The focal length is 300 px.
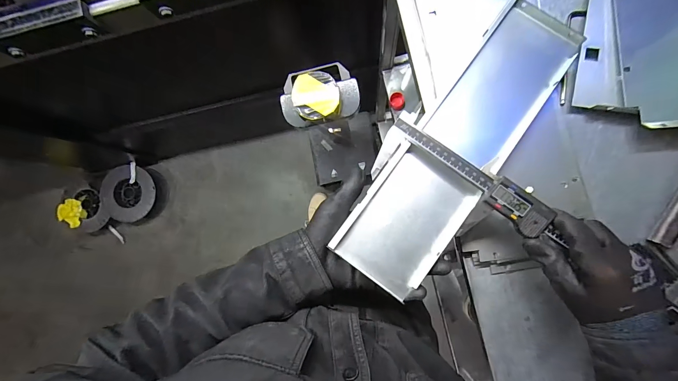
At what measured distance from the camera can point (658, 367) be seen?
265mm

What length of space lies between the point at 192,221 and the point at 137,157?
0.40 m

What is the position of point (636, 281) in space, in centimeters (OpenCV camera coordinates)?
(27.4, 8.4, 28.1)

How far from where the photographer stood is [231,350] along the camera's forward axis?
0.857ft

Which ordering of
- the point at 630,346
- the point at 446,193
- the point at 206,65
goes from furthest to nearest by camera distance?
the point at 206,65 > the point at 446,193 > the point at 630,346

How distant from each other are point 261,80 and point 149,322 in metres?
1.50

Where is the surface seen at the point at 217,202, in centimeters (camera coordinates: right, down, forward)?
(-59.4, 5.7, 149.0)

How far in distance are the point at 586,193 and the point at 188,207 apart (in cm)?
157.8

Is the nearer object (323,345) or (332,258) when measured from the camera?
(323,345)

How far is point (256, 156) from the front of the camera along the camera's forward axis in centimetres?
142.7

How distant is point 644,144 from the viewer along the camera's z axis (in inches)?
15.81

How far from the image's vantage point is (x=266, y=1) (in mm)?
1428

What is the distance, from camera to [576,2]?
1.344ft

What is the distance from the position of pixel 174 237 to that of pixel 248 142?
2.268 feet

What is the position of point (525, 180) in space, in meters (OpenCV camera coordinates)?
(0.246, -0.013, 0.402)

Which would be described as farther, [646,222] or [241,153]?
[241,153]

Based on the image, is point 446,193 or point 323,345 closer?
point 323,345

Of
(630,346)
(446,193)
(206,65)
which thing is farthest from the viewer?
(206,65)

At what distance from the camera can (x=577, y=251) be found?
1.007ft

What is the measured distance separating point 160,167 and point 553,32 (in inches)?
63.84

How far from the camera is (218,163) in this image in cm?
148.3

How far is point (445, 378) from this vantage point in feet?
1.18

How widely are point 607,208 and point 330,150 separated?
1015mm
